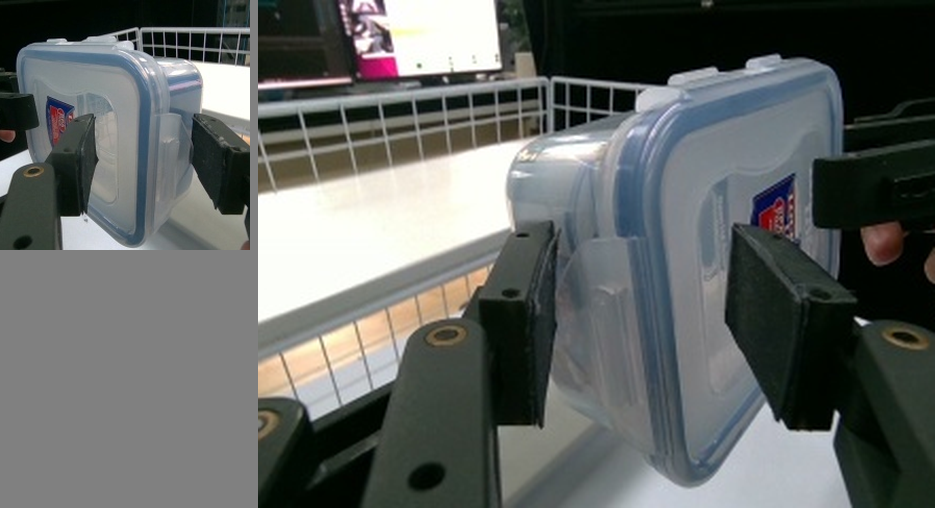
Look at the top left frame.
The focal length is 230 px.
viewer distance to the container at x=119, y=130 (inches): 3.9
lens-to-point at x=209, y=15 distance (inches): 50.2
the point at x=233, y=76 depth estimate (inches): 11.8
